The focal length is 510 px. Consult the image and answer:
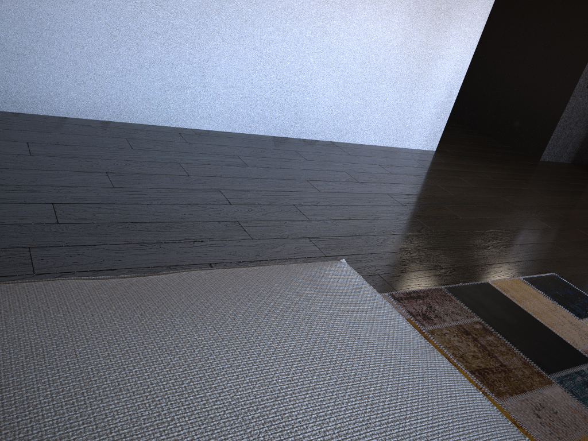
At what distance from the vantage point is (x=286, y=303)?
0.98 m

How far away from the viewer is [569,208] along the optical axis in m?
3.69

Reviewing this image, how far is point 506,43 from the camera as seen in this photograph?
5.35 m

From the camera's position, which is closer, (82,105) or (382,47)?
(82,105)

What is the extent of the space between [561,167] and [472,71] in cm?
150

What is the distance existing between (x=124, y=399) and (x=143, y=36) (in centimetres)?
244

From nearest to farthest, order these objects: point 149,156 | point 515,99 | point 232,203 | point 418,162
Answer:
point 232,203, point 149,156, point 418,162, point 515,99

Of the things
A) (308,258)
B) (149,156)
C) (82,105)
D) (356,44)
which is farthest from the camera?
(356,44)

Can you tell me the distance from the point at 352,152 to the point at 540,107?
8.59 feet

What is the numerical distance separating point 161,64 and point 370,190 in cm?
136

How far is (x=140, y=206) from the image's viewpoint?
2018 millimetres

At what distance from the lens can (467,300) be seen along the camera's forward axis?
6.56 feet

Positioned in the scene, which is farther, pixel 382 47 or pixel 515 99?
pixel 515 99

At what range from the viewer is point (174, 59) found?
2828 mm

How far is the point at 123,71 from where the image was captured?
2.73 metres

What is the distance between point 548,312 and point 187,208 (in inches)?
60.9

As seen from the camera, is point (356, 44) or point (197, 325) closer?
point (197, 325)

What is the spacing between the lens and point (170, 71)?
285 centimetres

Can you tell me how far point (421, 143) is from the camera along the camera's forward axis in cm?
412

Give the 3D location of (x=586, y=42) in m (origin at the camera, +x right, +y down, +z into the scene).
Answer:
(2.68, -1.66, 4.67)

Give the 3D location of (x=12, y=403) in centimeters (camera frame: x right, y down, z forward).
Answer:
(-34, 22, 62)

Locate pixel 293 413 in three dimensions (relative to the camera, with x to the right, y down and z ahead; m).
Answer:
(0.00, 0.26, 0.71)

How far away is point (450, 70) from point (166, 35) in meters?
2.20
